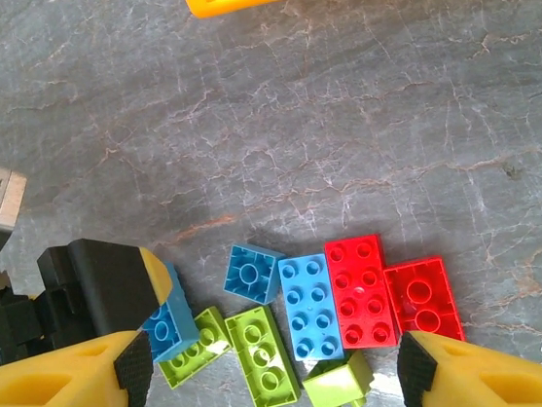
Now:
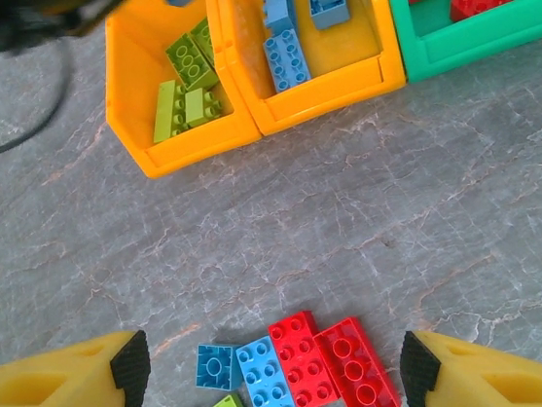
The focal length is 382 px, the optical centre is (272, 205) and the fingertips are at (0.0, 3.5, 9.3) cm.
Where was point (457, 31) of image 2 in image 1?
out of view
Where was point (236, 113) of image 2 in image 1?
out of view
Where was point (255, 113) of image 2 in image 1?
out of view
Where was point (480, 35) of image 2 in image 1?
out of view
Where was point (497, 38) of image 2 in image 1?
out of view
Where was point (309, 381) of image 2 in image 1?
[366, 317]
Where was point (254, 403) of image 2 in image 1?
[291, 323]
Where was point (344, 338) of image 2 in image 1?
[425, 280]
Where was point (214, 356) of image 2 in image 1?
[250, 262]
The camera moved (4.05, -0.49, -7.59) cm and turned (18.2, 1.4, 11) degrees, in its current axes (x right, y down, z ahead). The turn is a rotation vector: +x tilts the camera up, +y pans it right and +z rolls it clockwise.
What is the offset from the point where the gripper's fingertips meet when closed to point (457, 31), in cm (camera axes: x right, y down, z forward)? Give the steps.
Match in image 1: out of view, so can't triangulate
Depth by eye ≈ 25.7 cm
Right of the camera ≈ 12.6 cm
Down from the camera ≈ -11.8 cm
Offset = (right, down, depth) - fingertips = (12.6, -11.8, 25.7) - (0.0, 3.5, 9.3) = (12.6, -15.3, 16.4) cm
Between the fingers? no
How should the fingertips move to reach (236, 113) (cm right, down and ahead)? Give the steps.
Match in image 1: out of view, so can't triangulate
Depth by eye ≈ 31.1 cm
Right of the camera = (x - centre x) * depth / focal length = (236 - 272) * 31.1 / 382 = -2.9 cm
Down from the camera = (y - centre y) * depth / focal length = (113 - 205) * 31.1 / 382 = -7.5 cm
Offset = (right, down, depth) - fingertips = (-2.9, -7.5, 31.1) - (0.0, 3.5, 9.3) = (-2.9, -11.0, 21.8) cm
Between the fingers? no
